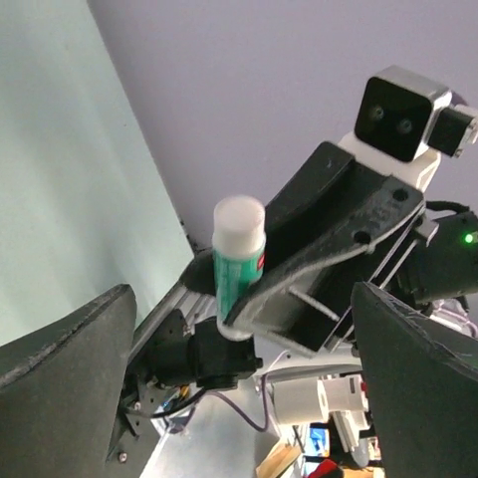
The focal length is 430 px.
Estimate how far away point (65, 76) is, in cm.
57.0
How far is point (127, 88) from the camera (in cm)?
77.7
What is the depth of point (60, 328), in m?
0.102
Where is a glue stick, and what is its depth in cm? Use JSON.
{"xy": [239, 255], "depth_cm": 15.1}
